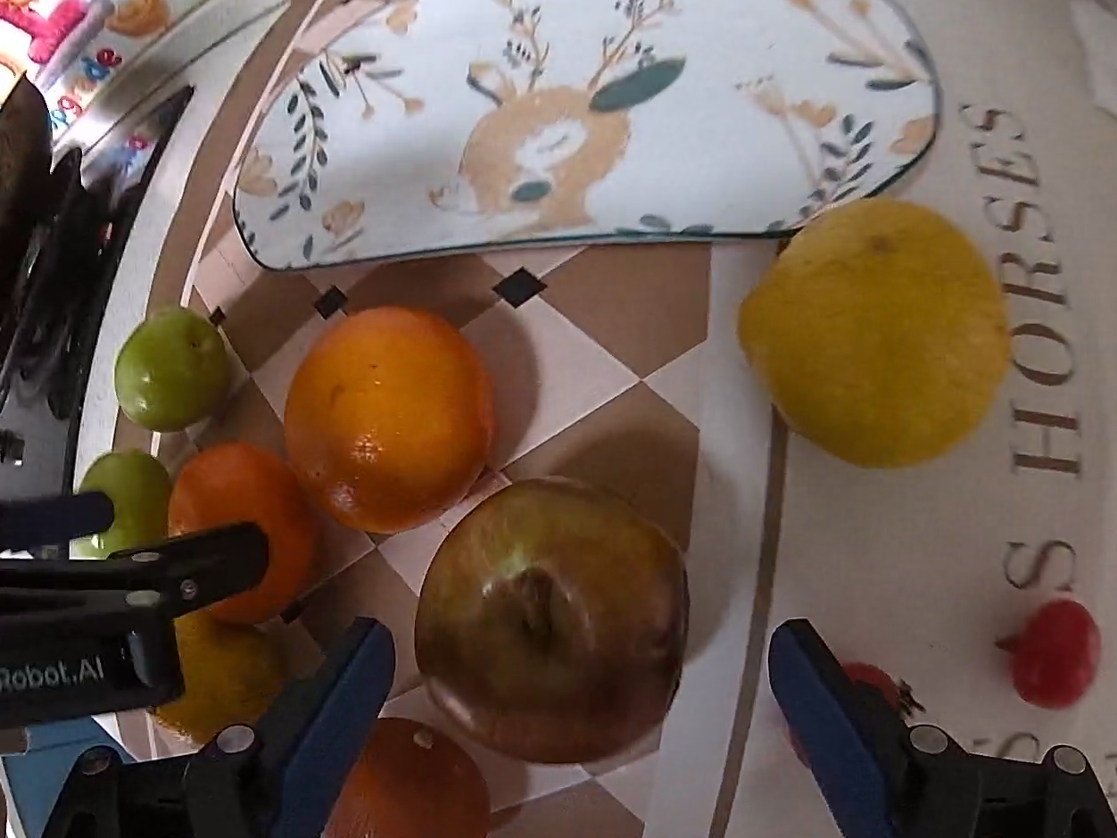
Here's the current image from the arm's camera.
Q1. Taking horizontal pixel position as a number rising toward the right, does the lemon score higher than the darker orange near (410, 804)?
A1. yes

Q2. In image pixel coordinates, with x growing rightward, does the lemon have a smaller x value than the darker orange near (410, 804)?
A2. no

Q3. If pixels are streamed from the bottom row upward, does the lemon arrive after the brownish-red apple?
A3. yes

